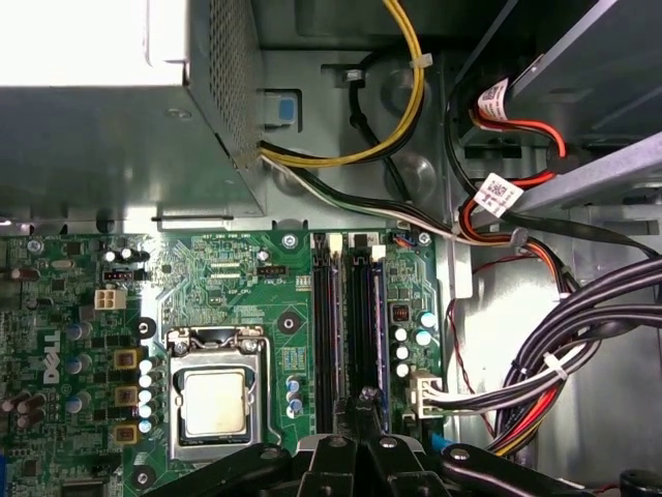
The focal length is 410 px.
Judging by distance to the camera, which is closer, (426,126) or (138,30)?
(138,30)

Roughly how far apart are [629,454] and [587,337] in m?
0.132

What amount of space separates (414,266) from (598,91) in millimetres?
113

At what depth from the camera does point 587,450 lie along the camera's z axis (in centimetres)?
23.8

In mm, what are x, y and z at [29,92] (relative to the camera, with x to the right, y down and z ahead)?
(-60, -32, 80)

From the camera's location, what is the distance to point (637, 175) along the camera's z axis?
0.104 m

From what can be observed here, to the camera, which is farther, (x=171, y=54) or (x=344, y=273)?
(x=344, y=273)

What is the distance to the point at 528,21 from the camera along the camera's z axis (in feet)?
0.525

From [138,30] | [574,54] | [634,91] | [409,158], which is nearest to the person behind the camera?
[138,30]

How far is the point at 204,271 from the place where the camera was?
217 mm

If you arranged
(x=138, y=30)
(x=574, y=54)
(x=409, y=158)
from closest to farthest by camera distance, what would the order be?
(x=138, y=30), (x=574, y=54), (x=409, y=158)

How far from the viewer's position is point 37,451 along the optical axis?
0.204m

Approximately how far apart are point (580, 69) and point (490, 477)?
5.71 inches

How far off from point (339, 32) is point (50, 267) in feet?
0.657

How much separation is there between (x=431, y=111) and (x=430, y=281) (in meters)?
0.101

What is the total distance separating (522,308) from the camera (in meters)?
0.240

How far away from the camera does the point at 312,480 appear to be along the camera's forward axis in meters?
0.086

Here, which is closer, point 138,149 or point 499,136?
point 138,149

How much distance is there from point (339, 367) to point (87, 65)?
0.557 ft

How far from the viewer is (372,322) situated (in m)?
0.207

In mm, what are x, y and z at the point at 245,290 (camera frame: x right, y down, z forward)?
(-44, 19, 217)

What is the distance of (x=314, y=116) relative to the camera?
0.782 ft

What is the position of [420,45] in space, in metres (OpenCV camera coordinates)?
(0.052, -0.121, 0.235)
